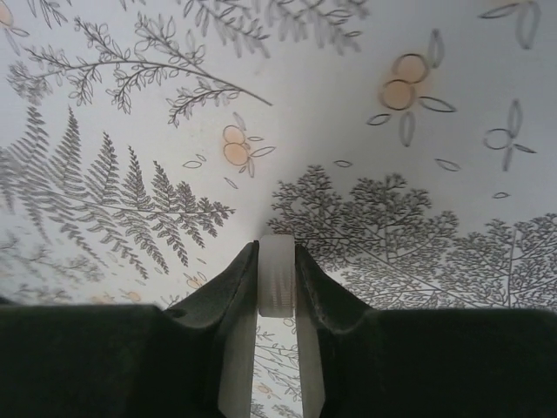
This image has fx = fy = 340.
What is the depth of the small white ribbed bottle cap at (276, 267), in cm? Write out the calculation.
Actual size ≈ 3.4 cm
Edges: (276, 234), (276, 317)
Size in the image = 317 − 234 = 83 px
Depth = focal length × actual size ÷ size in the image = 340 × 3.4 ÷ 83 = 13.9 cm
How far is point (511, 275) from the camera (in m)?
0.12
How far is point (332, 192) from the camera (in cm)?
12.7
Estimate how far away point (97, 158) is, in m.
0.16
